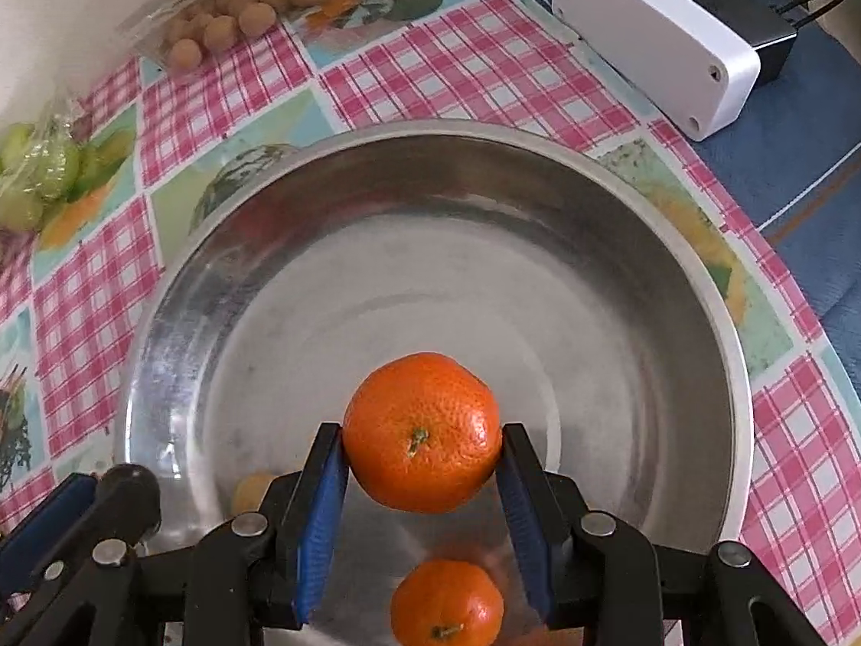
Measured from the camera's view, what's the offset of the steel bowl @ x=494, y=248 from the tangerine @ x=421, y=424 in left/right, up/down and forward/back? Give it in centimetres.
right: 2.9 centimetres, up: 5.0 centimetres, forward: 7.8 centimetres
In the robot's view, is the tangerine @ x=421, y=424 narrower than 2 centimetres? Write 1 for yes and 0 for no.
0
